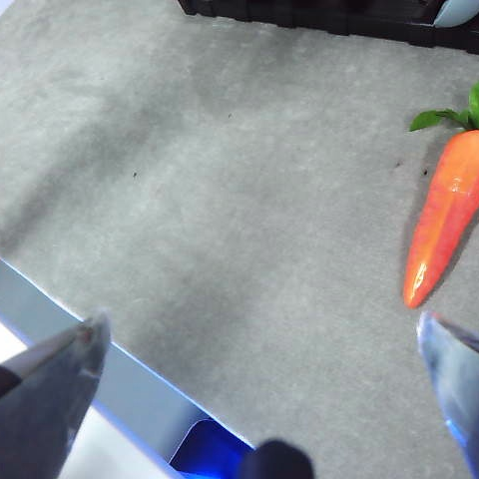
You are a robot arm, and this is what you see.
> Does aligning the hand with the carrot at pixel (x=450, y=214) involve moving right?
A: Yes
B: No
A
> In the approach direction, what's the distance between the fingertips and the carrot at pixel (x=450, y=214)?
A: 41.6 cm
B: 9.3 cm
C: 19.7 cm
C
